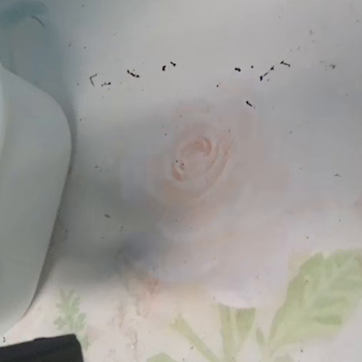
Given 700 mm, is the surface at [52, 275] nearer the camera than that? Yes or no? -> Yes.
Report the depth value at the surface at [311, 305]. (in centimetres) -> 21.6 cm.
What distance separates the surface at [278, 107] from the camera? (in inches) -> 9.5 in.
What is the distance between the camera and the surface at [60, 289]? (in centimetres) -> 29.2 cm.
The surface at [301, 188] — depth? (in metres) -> 0.229 m.
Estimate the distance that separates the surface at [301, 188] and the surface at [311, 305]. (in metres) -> 0.050 m.
